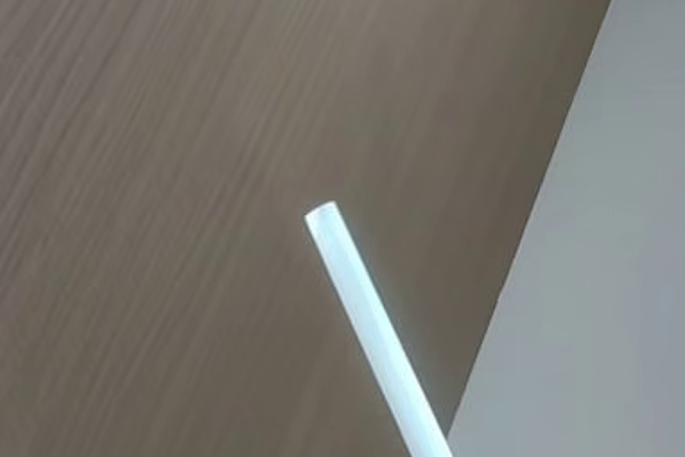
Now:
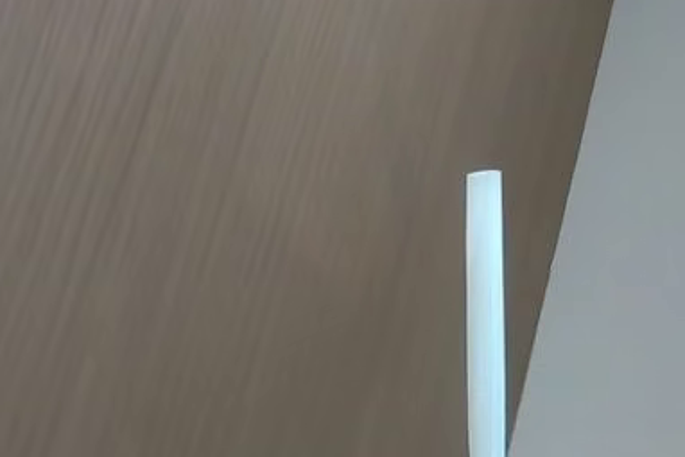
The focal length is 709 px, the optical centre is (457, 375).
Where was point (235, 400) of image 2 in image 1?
[203, 363]
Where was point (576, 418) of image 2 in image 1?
[538, 419]
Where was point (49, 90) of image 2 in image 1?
[46, 9]
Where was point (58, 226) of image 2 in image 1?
[41, 154]
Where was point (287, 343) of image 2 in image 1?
[261, 311]
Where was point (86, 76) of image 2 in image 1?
[87, 1]
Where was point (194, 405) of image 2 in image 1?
[161, 362]
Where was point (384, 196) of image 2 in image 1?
[371, 175]
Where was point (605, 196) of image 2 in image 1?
[583, 204]
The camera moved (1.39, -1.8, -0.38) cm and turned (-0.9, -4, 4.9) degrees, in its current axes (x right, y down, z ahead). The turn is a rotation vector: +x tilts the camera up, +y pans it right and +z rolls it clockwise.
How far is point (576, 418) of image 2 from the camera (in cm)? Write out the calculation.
Same point in image 1: (538, 419)
Lens distortion: small
Without the rotation = (538, 419) rotated by (0.9, 4, -4.9) degrees = (592, 399)
Parallax in y = 399 - 418 = -19 px
Pixels from centre = 399 - 375 = 24 px
Depth = (focal length · move down - pixels from centre · move ahead) / parallax = (709 · (-1.8) - 24 · (-0.38)) / (-19) = (-1276.2 - (-9.12)) / (-19) = -1267.08 / (-19) = 66.7 cm
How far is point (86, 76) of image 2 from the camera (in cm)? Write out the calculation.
Same point in image 1: (87, 1)
Lens distortion: small
Without the rotation = (87, 1) rotated by (0.9, 4, -4.9) degrees = (115, 30)
Parallax in y = 30 - 76 = -46 px
Pixels from centre = 30 - 375 = -345 px
Depth = (focal length · move down - pixels from centre · move ahead) / parallax = (709 · (-1.8) - (-345) · (-0.38)) / (-46) = (-1276.2 - 131.1) / (-46) = -1407.3 / (-46) = 30.6 cm
